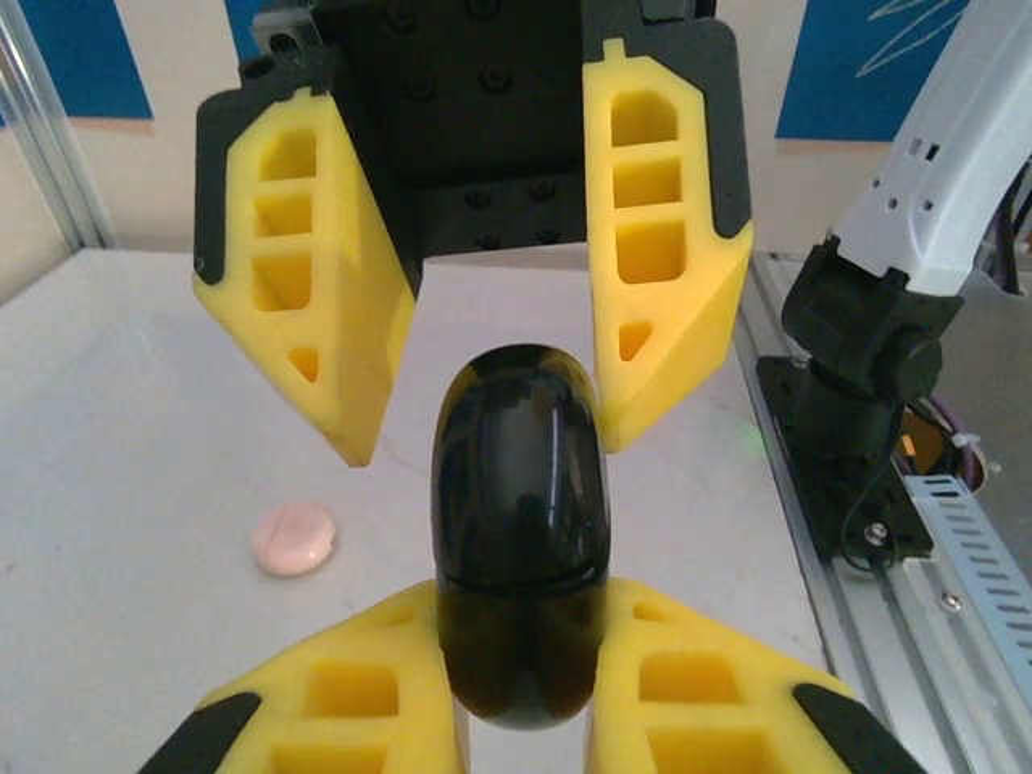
Please report the distance between the lens and the pink disc near (297,539). (in centimeters) Number only. 37.4
Which sits closer to the camera, the glossy black case near (521,516) or the table near (129,403), in this frame? glossy black case
Please estimate how far the pink disc near (297,539) lies from the glossy black case near (521,516). (in centimeters) Number only. 34.2
Edge to edge, how wide is the pink disc near (297,539)? (in centimeters) Number only. 4.9
